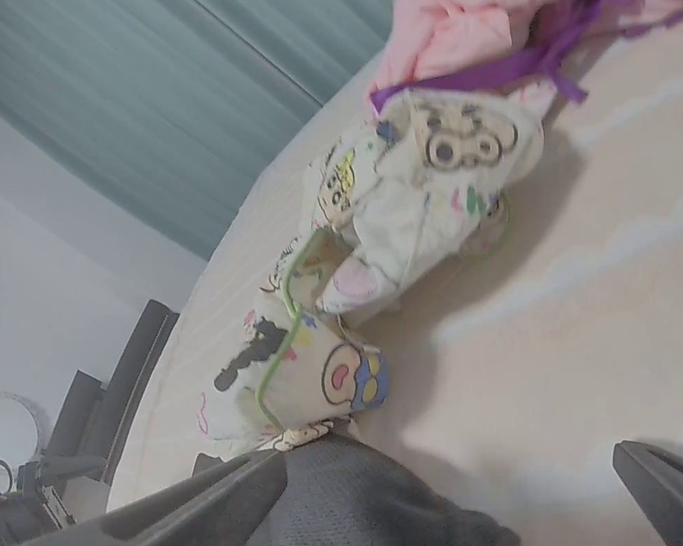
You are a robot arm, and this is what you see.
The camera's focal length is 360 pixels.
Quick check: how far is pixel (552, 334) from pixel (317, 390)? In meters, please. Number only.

0.092

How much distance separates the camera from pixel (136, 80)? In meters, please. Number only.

1.726

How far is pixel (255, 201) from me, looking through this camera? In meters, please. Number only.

1.150

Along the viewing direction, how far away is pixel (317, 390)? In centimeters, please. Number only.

13.9

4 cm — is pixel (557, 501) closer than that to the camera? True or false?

False

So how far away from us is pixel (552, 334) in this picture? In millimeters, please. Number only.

114

